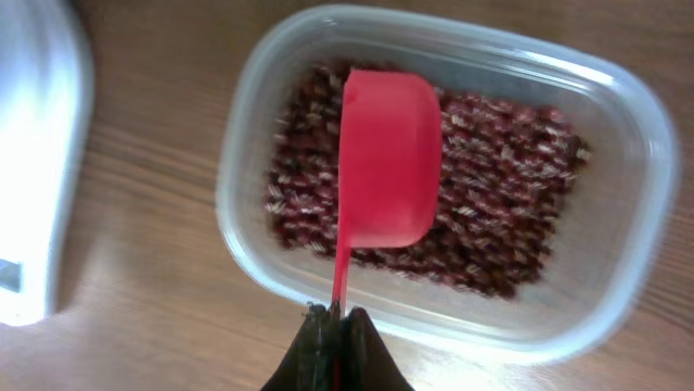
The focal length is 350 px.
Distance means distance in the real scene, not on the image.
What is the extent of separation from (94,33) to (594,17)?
29.8cm

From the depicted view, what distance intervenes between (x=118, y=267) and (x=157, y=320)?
4.4cm

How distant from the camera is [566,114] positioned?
0.151m

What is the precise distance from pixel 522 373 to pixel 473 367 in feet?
0.090

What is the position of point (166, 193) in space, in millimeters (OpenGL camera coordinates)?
(-114, 1, -225)

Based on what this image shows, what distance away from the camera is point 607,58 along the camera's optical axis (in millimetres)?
187

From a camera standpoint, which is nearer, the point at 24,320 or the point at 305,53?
the point at 305,53

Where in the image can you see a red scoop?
(387, 156)

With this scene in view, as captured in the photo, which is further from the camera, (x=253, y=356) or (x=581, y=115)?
(x=253, y=356)

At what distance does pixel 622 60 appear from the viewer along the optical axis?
186 mm

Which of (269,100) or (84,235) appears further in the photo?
(84,235)

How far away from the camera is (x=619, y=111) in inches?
6.04

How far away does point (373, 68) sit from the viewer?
0.495ft

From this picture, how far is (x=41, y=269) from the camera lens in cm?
22.1

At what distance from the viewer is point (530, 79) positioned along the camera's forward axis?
140mm

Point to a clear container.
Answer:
(640, 163)

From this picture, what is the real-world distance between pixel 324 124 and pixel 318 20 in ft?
0.138

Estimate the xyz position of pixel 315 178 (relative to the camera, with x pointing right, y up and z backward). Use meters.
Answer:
(-0.013, 0.007, -0.157)

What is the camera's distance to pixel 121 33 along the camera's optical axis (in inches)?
8.79
